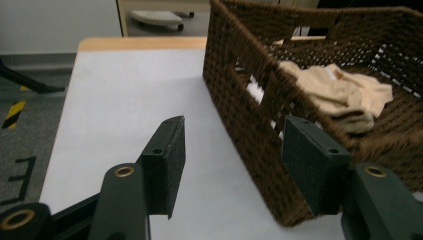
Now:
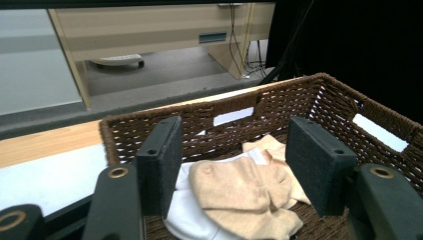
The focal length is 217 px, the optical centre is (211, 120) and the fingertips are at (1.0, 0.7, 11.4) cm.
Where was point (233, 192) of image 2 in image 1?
[315, 84]
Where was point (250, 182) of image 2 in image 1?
[327, 84]
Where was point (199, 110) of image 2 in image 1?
[286, 14]
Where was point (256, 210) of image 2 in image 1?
[336, 99]
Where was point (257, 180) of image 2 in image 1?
[333, 84]
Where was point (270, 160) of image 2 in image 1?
[340, 78]
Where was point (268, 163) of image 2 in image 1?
[338, 80]
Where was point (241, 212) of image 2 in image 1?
[323, 100]
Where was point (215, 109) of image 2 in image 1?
[300, 18]
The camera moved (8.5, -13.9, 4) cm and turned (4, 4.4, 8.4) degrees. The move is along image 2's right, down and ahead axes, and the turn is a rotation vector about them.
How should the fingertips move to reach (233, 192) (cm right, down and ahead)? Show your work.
Match in image 1: (315, 84)
Lens distortion: small
Without the rotation = (315, 84) rotated by (-4, -4.4, -8.4) degrees = (289, 87)
Disparity in y = 87 - 192 = -105 px
Pixels from centre = 87 - 120 = -33 px
Depth = (focal length * move down - pixels from centre * move ahead) / disparity = (217 * (-13.9) - (-33) * 4) / (-105) = (-3016.3 - (-132)) / (-105) = -2884.3 / (-105) = 27.5 cm
Right of the camera = (x - centre x) * depth / focal length = (233 - 211) * 27.5 / 217 = 2.8 cm
Down from the camera = (y - centre y) * depth / focal length = (192 - 120) * 27.5 / 217 = 9.1 cm
From the fingertips = (right, down, depth) - fingertips = (2.8, 9.1, 27.5) - (1.0, 0.7, 11.4) = (1.8, 8.4, 16.1) cm
Between the fingers? no
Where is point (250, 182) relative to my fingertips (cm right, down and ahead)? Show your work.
Match in image 1: (327, 84)
Lens distortion: small
Without the rotation = (327, 84) rotated by (-4, -4.4, -8.4) degrees = (300, 86)
Disparity in y = 86 - 182 = -96 px
Pixels from centre = 86 - 120 = -34 px
Depth = (focal length * move down - pixels from centre * move ahead) / disparity = (217 * (-13.9) - (-34) * 4) / (-96) = (-3016.3 - (-136)) / (-96) = -2880.3 / (-96) = 30.0 cm
Right of the camera = (x - centre x) * depth / focal length = (250 - 211) * 30.0 / 217 = 5.4 cm
Down from the camera = (y - centre y) * depth / focal length = (182 - 120) * 30.0 / 217 = 8.6 cm
From the fingertips = (right, down, depth) - fingertips = (5.4, 8.6, 30.0) - (1.0, 0.7, 11.4) = (4.4, 7.9, 18.6) cm
Between the fingers? no
